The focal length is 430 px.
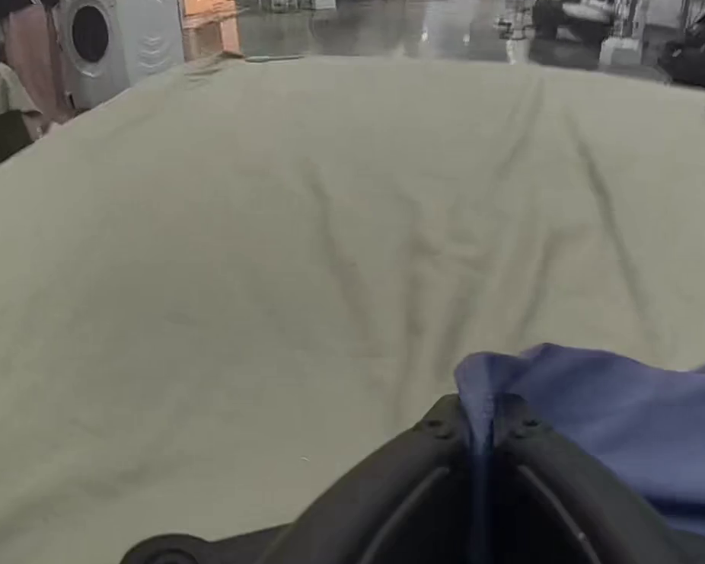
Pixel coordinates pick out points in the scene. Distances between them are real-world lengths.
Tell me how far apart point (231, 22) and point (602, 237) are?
6170 mm

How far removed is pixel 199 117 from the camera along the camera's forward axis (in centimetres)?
61.2

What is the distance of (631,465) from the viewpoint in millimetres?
139

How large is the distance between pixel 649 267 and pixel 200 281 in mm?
343

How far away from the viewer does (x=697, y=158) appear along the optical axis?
1.351 feet

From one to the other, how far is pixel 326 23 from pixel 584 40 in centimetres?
287.4

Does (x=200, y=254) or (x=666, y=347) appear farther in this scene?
(x=200, y=254)

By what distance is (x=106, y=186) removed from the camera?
46.8 cm

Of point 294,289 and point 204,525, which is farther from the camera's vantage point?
point 294,289

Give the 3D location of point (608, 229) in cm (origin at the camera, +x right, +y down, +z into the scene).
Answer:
(21.5, -4.1, 31.9)

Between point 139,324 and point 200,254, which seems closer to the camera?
point 139,324

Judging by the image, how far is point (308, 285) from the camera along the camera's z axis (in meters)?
0.31

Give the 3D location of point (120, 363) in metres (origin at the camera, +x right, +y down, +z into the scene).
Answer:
(-0.155, 0.057, 0.266)

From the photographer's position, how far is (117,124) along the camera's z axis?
64.8cm

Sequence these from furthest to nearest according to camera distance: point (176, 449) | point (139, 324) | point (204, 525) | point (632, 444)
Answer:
point (139, 324), point (176, 449), point (204, 525), point (632, 444)

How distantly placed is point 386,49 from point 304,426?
351.2 cm

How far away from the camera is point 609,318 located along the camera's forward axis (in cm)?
24.7

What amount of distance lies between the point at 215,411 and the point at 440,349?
0.13 metres

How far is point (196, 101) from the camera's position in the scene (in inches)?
26.85

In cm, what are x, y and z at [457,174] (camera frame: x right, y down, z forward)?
(10.2, -10.6, 40.9)

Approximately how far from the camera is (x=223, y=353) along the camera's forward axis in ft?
0.88

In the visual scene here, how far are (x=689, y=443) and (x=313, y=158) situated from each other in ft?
1.39

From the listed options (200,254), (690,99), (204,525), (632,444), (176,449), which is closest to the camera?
(632,444)
